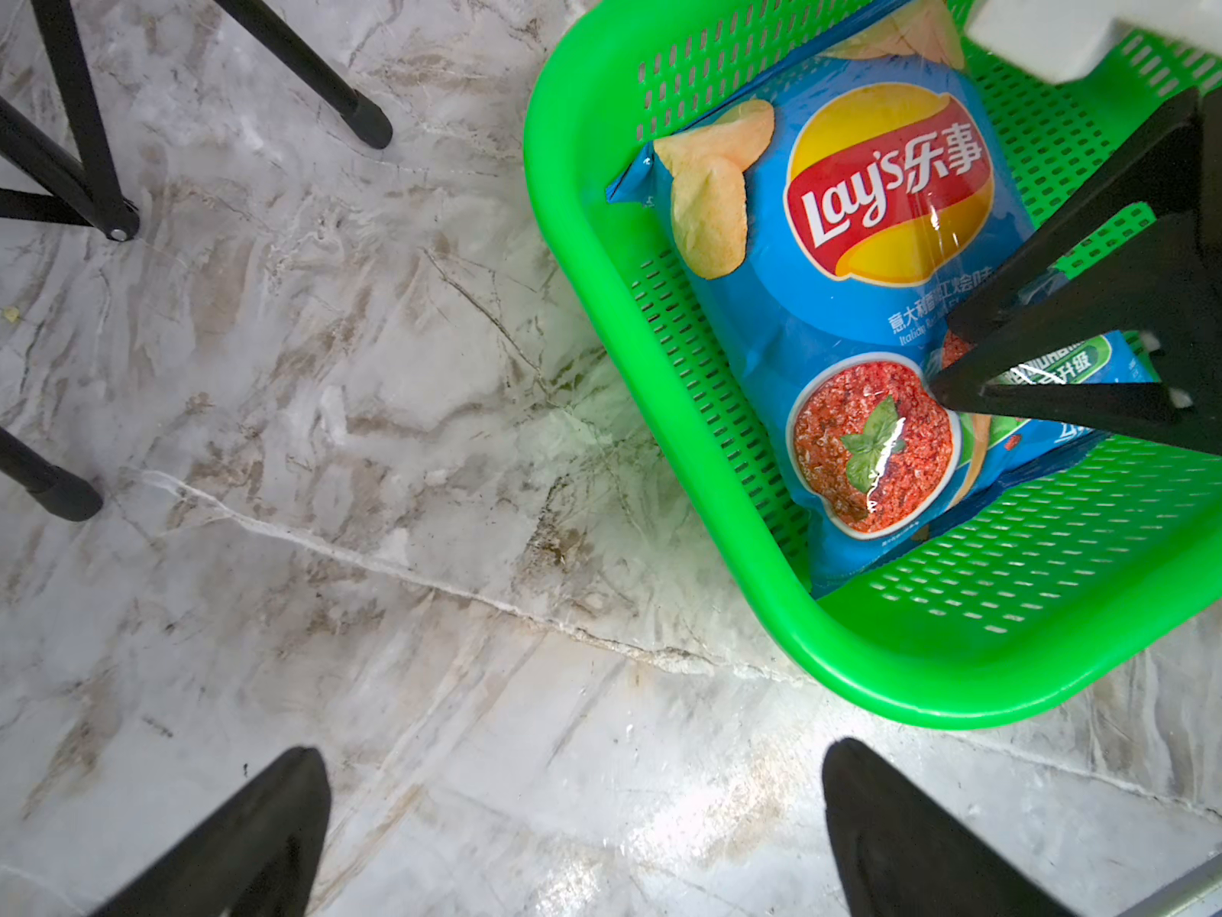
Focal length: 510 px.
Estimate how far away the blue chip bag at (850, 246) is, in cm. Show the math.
Real size ≈ 18.9 cm
Endpoints: (761, 74), (985, 505)
Size in the image = √((985 − 761)² + (505 − 74)²) = 486 px
Distance from the camera = focal length × real size ÷ size in the image = 510 × 18.9 ÷ 486 = 19.8 cm
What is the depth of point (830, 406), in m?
0.192
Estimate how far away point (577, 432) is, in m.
0.261
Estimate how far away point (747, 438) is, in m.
0.250
